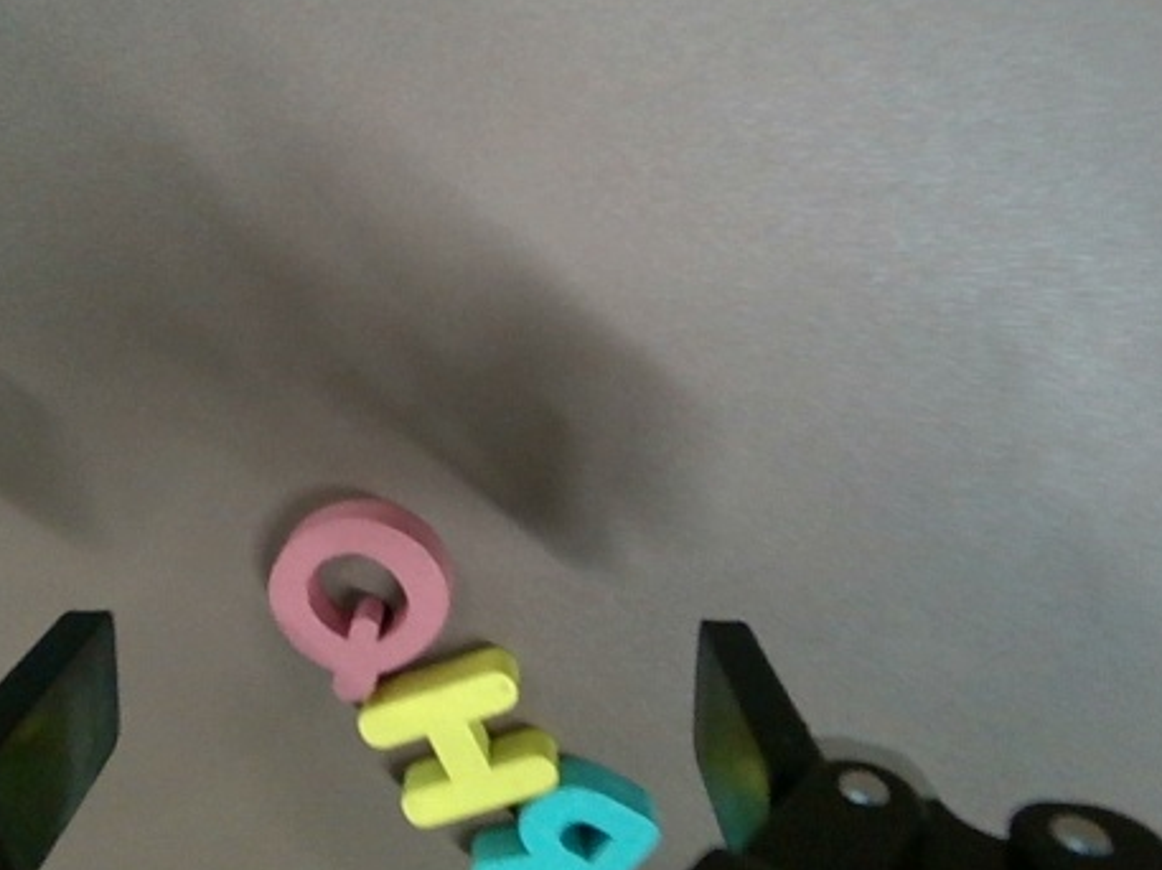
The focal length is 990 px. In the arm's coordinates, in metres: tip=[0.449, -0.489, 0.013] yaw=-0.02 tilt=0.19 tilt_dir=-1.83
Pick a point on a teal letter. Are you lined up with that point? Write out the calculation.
Teal letter: at (565, 843)
Spot straight below the gripper: (416, 619)
Gap right in the picture ≈ 0.027 m
Gap up in the picture ≈ -0.051 m
Picture right, in the arm's axes = (cos(yaw), sin(yaw)) = (cos(-0.02), sin(-0.02)) = (1.000, -0.020)
Picture up, in the arm's axes = (-sin(yaw), cos(yaw)) = (0.020, 1.000)
Move = gap right × picture right + gap up × picture up = 0.027 × (1.000, -0.020) + (-0.051) × (0.020, 1.000) = (0.026, -0.052) m
New position = tip + move = (0.449, -0.489) + (0.026, -0.052) = (0.475, -0.541) m
Length of the move = √(0.026² + (-0.052)²) = 0.058 m
Lined up (within 0.02 m)? 0.058 ≥ 0.02, so no
